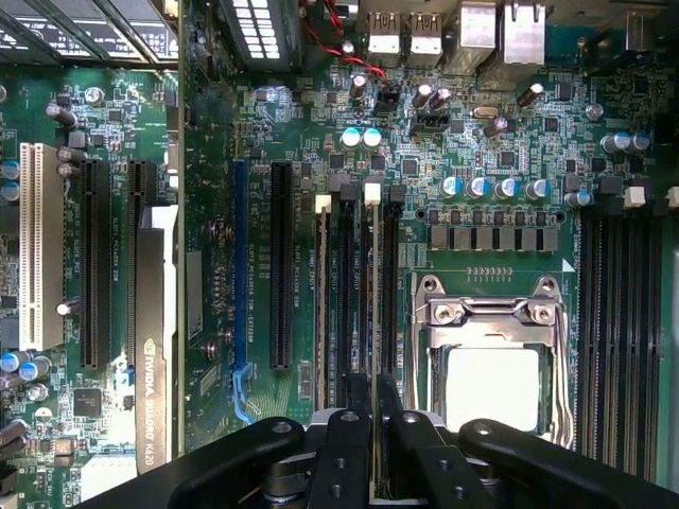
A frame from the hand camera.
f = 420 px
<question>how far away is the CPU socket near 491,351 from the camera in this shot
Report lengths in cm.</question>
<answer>About 18.8 centimetres.</answer>
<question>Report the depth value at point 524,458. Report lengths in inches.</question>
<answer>Roughly 3.5 inches.</answer>
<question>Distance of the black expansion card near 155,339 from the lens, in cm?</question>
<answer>The black expansion card near 155,339 sits about 11.9 centimetres away.</answer>
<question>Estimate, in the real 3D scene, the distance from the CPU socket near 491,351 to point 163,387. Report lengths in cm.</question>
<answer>I'd say 13.8 centimetres.</answer>
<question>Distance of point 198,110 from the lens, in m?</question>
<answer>The camera is 0.128 metres from point 198,110.</answer>
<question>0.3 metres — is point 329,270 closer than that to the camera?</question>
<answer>Yes</answer>
